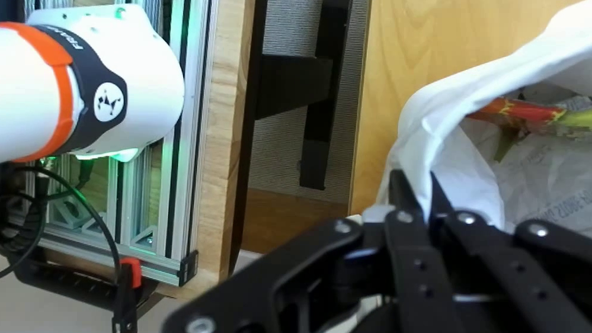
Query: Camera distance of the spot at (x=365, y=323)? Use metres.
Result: 0.089 metres.
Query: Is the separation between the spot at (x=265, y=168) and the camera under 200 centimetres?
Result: Yep.
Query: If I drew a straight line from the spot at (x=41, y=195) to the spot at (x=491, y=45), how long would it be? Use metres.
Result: The distance is about 0.542 metres.
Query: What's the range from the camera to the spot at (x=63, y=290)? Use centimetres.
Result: Depth: 65.3 centimetres.
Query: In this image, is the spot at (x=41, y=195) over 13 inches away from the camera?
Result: Yep.
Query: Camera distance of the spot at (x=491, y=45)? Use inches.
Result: Maybe 16.1 inches.
